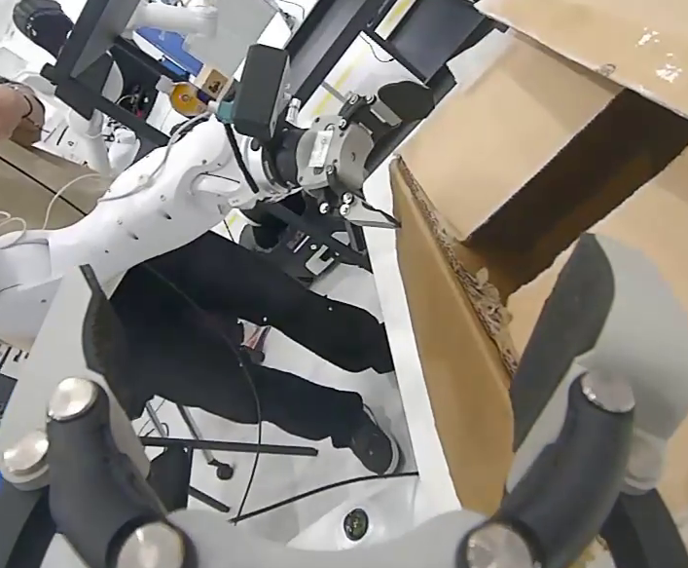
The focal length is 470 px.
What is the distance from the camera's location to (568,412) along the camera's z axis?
71 mm

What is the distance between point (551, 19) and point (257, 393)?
0.932 m

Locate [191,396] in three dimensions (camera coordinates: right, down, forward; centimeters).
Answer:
(-29.3, 21.8, 94.4)

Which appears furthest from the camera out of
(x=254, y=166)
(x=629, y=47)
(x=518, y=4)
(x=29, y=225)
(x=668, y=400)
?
(x=29, y=225)

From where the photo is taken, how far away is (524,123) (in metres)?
0.298

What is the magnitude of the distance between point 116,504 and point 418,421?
0.432m

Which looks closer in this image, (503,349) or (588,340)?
(588,340)

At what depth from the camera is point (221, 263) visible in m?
0.949

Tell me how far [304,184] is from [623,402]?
0.388m

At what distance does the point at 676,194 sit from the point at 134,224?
0.497m

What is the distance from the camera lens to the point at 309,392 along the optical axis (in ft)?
3.810

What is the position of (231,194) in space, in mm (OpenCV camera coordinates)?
(-122, -91, 501)

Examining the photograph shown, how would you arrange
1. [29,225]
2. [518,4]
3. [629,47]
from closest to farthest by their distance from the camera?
[629,47] < [518,4] < [29,225]

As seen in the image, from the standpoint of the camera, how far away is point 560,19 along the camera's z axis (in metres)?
0.255

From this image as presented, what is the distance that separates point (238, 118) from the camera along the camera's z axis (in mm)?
350

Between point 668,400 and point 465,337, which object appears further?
point 465,337

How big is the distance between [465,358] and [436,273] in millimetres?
56

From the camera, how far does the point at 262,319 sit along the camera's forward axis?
1.050 metres

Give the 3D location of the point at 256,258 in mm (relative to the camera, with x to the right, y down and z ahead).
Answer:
(-189, -45, 1014)

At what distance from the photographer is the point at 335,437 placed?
1.217m

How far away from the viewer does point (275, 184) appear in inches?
18.17

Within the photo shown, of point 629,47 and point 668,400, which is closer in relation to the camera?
point 668,400

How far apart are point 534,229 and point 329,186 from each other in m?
0.180
